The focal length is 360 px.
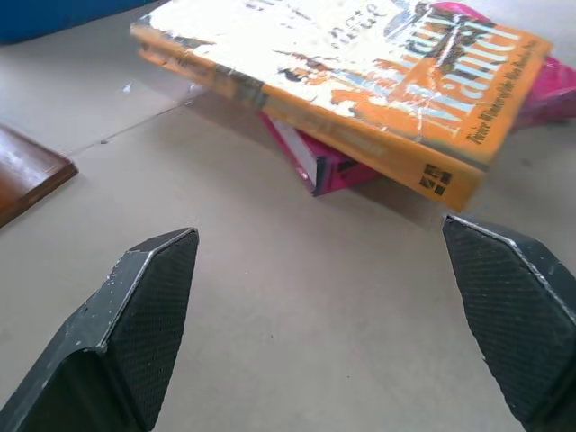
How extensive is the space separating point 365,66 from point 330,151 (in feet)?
0.175

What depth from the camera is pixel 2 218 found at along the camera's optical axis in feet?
0.587

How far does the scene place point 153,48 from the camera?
22.5 cm

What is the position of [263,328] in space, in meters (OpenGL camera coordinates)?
(-0.011, -0.048, -0.152)

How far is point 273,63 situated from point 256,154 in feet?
0.183

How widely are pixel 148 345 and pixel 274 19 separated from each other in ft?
0.735

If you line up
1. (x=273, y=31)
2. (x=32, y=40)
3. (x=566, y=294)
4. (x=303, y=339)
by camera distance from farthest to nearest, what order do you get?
(x=32, y=40)
(x=273, y=31)
(x=303, y=339)
(x=566, y=294)

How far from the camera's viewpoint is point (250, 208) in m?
0.196

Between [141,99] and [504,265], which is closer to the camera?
[504,265]

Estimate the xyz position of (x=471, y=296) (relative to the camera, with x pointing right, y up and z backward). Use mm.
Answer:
(45, -20, -87)

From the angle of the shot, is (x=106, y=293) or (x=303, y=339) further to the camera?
(x=303, y=339)

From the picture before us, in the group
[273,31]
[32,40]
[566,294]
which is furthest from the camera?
[32,40]

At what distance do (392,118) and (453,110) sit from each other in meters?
0.032

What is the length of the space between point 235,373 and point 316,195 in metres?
0.108

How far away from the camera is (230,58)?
7.99 inches

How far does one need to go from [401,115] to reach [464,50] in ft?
0.255

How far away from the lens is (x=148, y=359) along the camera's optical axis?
2.72 inches

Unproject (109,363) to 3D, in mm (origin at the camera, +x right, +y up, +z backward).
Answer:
(-30, -24, -58)

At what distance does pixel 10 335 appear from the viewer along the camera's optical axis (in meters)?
0.142

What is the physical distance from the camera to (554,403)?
0.206 ft

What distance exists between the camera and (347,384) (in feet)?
0.461

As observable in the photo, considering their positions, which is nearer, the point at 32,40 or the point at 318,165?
the point at 318,165

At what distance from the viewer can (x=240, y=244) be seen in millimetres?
180
